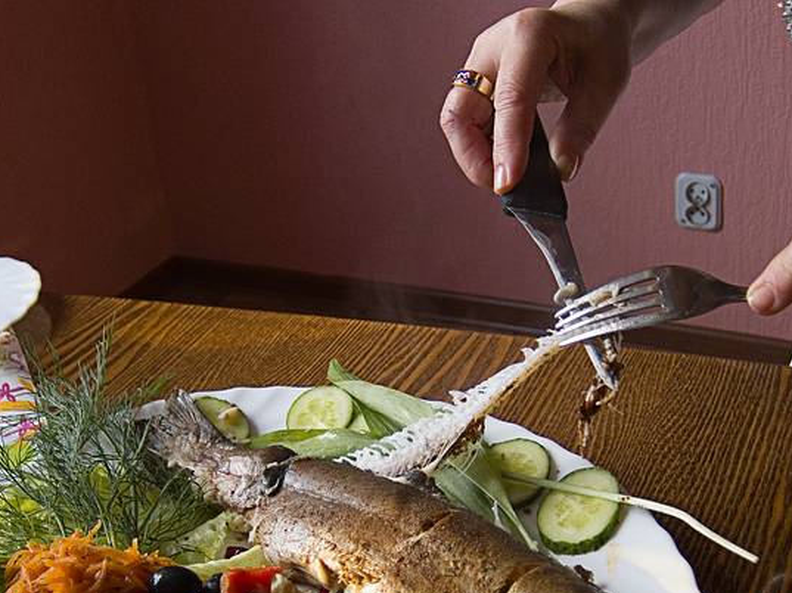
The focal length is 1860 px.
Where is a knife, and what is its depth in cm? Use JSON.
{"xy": [553, 235], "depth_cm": 93.2}
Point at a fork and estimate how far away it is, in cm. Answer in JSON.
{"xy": [661, 300], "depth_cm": 84.5}
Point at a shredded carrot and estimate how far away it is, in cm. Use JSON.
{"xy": [77, 583], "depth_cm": 85.1}
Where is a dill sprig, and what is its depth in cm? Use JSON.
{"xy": [61, 481], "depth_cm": 93.4}
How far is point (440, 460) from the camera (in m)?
0.935
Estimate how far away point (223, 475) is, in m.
0.947
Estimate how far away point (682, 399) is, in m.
1.025
